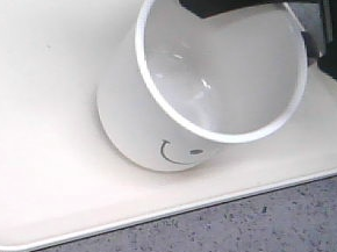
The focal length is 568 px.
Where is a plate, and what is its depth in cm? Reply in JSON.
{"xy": [8, 103], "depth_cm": 35.7}
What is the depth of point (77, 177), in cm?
34.1
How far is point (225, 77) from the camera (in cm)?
34.3
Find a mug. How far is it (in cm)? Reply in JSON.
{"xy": [204, 74], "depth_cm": 35.5}
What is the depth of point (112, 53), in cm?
40.0
